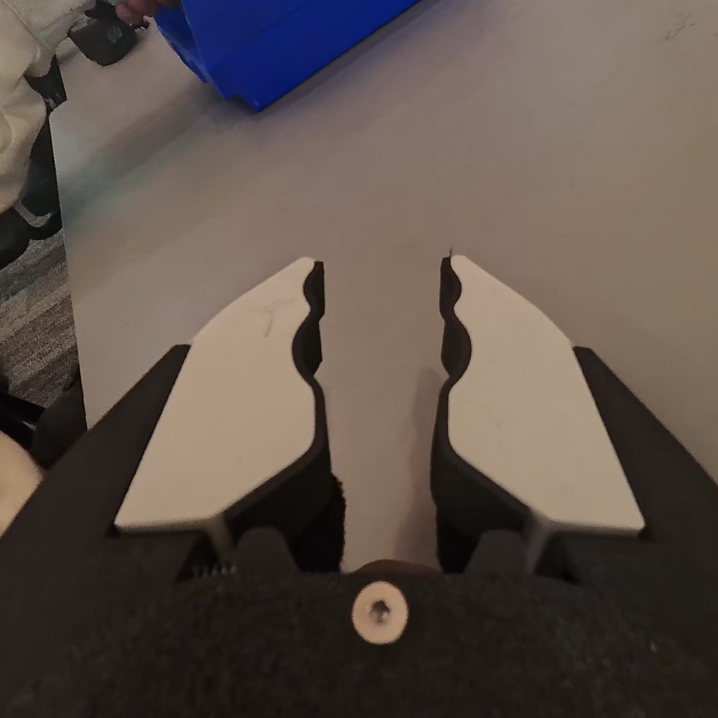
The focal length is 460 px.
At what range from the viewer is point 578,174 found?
8.33 inches

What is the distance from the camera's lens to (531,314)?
100 mm

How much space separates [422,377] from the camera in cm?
19.5

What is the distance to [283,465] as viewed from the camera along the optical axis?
2.86 inches

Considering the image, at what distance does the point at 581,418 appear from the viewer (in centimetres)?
7.7

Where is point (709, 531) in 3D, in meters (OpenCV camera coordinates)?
(0.047, 0.022, 0.062)

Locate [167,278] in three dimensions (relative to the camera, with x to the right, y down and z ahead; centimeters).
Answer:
(-12.5, -5.6, 30.5)

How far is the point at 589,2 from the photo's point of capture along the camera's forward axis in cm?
27.5

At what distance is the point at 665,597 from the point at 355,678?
1.48 inches

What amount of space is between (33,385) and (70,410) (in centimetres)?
137.7

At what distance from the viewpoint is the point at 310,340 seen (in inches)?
4.05

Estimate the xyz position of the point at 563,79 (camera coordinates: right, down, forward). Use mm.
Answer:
(125, -171, 249)

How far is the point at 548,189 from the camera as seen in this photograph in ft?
0.705

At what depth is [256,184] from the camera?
322mm

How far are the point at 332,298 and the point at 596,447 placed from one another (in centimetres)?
17.9

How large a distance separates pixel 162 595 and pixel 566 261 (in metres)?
0.190
